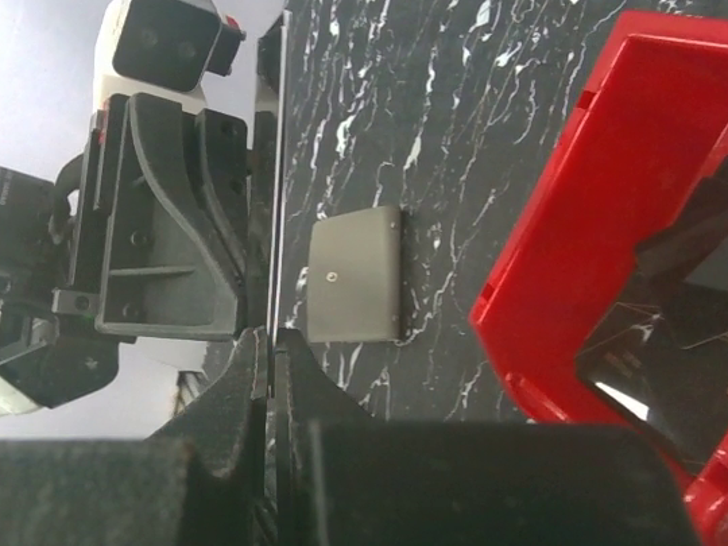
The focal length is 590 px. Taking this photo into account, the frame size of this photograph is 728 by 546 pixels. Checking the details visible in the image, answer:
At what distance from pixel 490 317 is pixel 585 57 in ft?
0.57

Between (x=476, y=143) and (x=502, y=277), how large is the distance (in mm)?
172

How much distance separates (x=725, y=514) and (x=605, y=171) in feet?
0.44

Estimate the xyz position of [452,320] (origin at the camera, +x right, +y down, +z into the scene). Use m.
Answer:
(0.058, 0.032, 0.406)

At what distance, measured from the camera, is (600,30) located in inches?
13.48

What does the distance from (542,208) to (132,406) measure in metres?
0.79

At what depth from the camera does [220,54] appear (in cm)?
26.4

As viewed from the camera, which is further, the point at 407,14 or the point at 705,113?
the point at 407,14

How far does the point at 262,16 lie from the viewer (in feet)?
2.68

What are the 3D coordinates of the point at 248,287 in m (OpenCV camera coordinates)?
(-0.038, 0.005, 0.186)

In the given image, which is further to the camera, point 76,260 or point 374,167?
point 374,167

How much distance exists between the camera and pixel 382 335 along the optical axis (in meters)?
0.45

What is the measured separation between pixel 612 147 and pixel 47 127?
0.70 metres

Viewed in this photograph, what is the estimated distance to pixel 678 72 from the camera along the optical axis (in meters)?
0.24

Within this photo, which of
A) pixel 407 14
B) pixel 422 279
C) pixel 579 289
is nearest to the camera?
pixel 579 289

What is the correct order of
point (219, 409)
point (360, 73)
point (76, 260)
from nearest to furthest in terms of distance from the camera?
point (219, 409), point (76, 260), point (360, 73)

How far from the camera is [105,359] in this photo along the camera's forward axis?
33.2 centimetres

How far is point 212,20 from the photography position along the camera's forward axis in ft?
0.83

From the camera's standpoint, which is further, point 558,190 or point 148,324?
point 558,190

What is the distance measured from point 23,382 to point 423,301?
10.73 inches

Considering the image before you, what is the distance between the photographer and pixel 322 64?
637mm

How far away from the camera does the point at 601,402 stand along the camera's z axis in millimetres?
285

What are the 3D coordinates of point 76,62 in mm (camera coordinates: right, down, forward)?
(-373, -274, 710)
